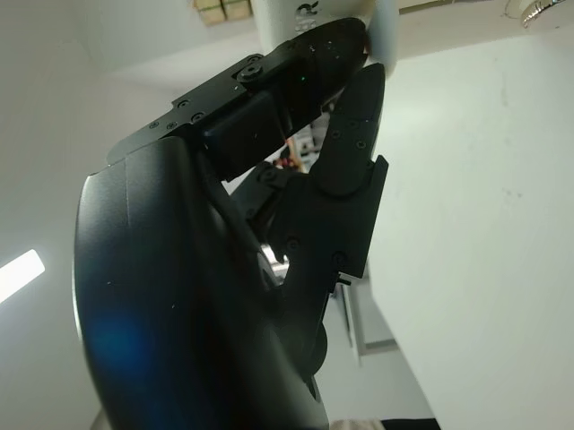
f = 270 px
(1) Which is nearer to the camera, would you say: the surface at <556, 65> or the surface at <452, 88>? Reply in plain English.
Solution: In the depth comparison of the surface at <556, 65> and the surface at <452, 88>, the closer one is the surface at <556, 65>.
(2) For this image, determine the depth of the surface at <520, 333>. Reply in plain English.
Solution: The distance from the camera to the surface at <520, 333> is 22 cm.
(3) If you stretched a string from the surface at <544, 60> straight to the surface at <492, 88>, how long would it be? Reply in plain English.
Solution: A straight line from the surface at <544, 60> to the surface at <492, 88> would be 5 cm long.
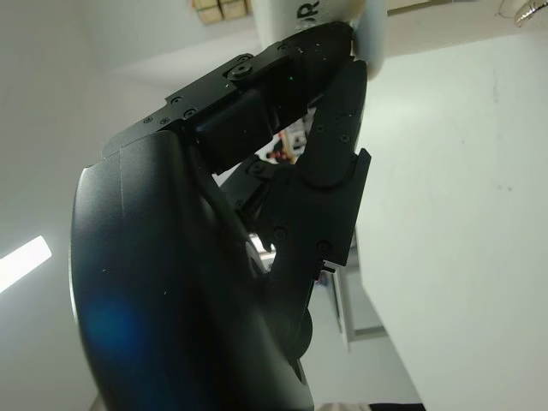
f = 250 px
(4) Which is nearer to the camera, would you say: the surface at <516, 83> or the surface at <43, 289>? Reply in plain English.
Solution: In the depth comparison of the surface at <516, 83> and the surface at <43, 289>, the closer one is the surface at <516, 83>.
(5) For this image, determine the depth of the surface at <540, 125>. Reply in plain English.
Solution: The distance from the camera to the surface at <540, 125> is 15 cm.
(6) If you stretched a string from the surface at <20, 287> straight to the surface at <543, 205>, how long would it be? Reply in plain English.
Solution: A straight line from the surface at <20, 287> to the surface at <543, 205> would be 311 cm long.
